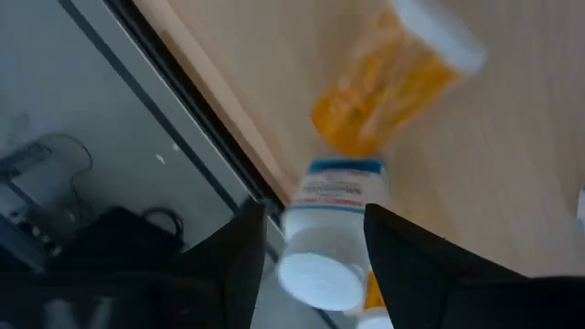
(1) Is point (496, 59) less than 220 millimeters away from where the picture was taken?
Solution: yes
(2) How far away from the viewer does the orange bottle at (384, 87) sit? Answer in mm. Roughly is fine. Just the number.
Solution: 118
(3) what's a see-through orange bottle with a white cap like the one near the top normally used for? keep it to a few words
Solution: holding prescription pills
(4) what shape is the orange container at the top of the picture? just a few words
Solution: roughly cylindrical
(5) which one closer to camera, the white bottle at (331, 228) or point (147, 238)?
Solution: white bottle at (331, 228)
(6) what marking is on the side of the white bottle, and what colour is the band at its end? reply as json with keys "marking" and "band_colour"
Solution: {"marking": "printed label with text", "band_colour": "blue"}
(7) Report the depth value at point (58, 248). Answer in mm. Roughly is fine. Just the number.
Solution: 2081
